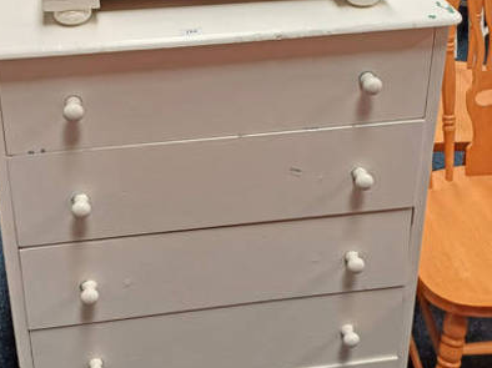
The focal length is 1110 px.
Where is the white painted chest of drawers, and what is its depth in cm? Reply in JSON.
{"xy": [210, 221], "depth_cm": 188.9}
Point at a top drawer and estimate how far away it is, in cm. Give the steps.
Position in the image: (211, 90)
Endpoints: (1, 109), (428, 71)
Apparent size = √((428 - 1)² + (109 - 71)²) = 429 px
Real size ≈ 68.7 cm
Depth = focal length × real size / apparent size = 1110 × 68.7 / 429 = 177.8 cm
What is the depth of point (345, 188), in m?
1.904
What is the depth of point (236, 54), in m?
1.757
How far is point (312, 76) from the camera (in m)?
1.797
